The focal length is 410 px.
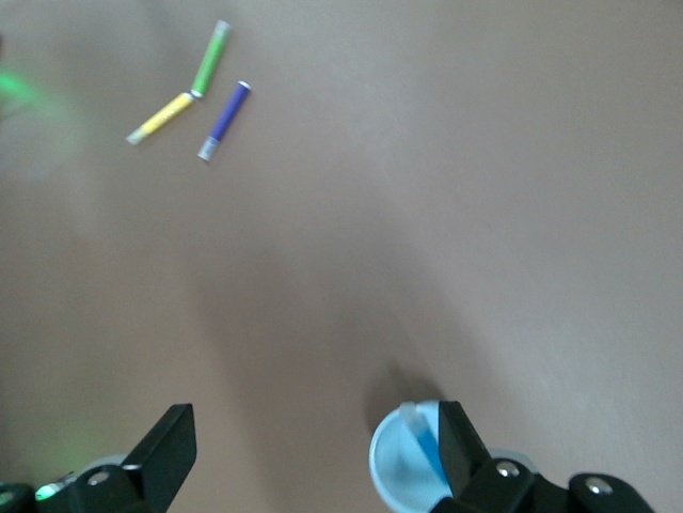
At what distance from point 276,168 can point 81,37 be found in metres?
0.584

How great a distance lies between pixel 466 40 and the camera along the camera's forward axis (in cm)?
52.3

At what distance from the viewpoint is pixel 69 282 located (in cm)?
68.1

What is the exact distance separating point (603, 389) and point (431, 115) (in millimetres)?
357

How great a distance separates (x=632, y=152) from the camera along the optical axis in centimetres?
42.8

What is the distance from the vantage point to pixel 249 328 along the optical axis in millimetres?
543

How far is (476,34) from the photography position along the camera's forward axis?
52.0 cm

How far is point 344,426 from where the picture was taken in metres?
0.471

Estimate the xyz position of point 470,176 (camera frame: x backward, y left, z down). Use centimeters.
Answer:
(-48.3, -14.8, -9.5)

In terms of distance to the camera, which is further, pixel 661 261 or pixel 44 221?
pixel 44 221

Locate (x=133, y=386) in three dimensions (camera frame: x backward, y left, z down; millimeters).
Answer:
(-588, 301, 184)

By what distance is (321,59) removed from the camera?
1.959ft

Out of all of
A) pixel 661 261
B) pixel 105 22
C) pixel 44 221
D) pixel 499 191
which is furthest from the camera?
pixel 105 22

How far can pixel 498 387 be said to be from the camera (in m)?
0.425

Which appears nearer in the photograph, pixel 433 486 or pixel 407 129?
pixel 433 486

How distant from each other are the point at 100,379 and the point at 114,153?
37.8cm

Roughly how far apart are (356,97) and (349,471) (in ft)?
1.536
